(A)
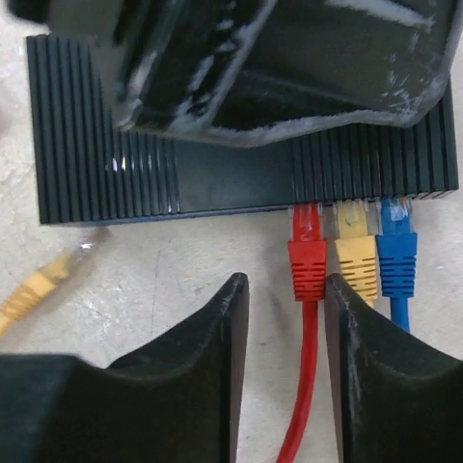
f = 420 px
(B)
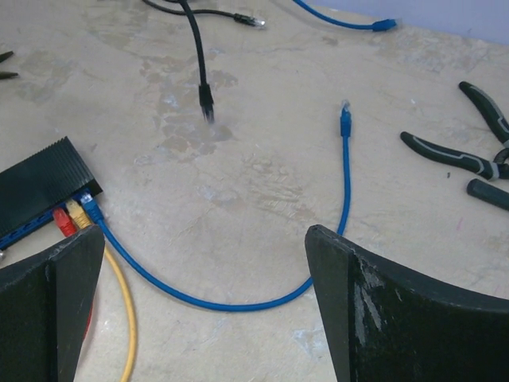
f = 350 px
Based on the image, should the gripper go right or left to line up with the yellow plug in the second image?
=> Left
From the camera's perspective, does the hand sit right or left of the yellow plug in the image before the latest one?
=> Left
